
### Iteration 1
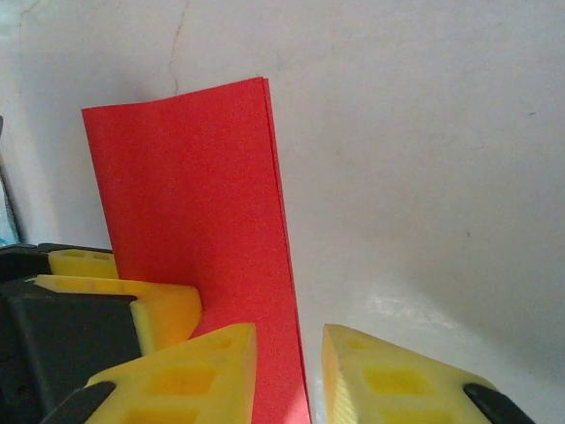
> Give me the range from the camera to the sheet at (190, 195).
15.3cm
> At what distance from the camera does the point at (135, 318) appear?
13.9cm

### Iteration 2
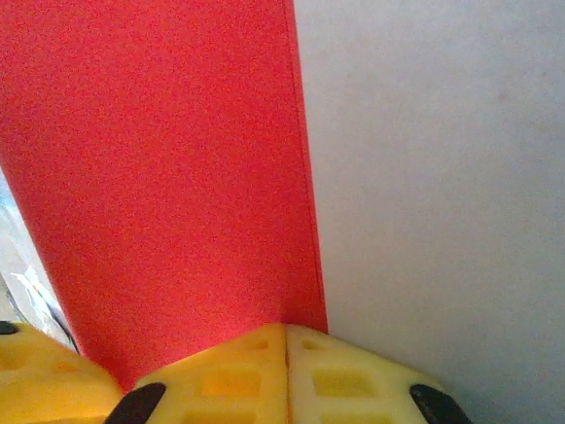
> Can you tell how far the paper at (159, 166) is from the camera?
8.7cm
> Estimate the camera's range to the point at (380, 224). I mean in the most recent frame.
6.2cm
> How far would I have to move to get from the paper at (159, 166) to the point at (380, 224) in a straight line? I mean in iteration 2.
5.2cm
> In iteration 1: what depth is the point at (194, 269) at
16.5cm
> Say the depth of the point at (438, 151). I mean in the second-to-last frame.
8.6cm
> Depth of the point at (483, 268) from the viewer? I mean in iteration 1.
8.7cm
